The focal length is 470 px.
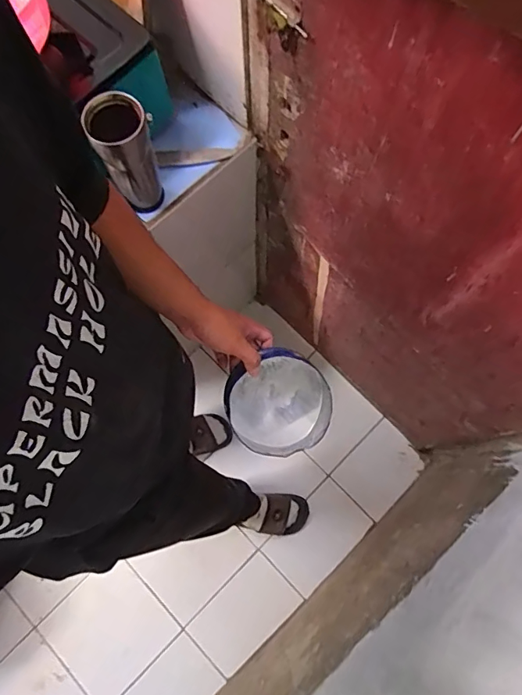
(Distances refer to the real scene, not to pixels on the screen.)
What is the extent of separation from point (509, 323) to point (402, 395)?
52.7cm

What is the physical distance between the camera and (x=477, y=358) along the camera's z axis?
0.769 metres

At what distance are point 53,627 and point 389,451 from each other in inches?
42.15

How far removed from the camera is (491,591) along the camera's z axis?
639mm

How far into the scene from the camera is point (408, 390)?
1076 millimetres

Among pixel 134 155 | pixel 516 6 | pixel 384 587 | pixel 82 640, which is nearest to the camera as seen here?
pixel 516 6

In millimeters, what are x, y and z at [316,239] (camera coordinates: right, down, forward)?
(107, -207, 900)

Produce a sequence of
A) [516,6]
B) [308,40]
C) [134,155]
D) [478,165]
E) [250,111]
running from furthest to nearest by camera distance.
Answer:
[250,111]
[134,155]
[308,40]
[478,165]
[516,6]

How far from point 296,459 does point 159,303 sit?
93.8 cm

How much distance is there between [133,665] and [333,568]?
587mm

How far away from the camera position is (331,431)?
4.631 feet

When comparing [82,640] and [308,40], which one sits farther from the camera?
[82,640]

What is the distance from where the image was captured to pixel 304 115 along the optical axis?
26.02 inches

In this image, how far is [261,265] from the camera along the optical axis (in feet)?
4.074

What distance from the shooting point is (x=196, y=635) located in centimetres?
132.8

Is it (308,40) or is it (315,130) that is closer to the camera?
(308,40)

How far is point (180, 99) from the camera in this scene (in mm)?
819

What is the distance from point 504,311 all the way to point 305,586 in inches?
38.02

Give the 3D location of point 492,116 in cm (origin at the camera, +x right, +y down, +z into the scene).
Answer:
(21.5, -21.4, 43.6)

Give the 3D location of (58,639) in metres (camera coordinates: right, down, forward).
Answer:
(-0.552, 0.797, 1.285)

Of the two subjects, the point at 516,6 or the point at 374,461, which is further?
the point at 374,461

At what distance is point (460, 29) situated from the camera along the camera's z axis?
39.2 cm

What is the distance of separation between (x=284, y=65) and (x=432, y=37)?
247 mm
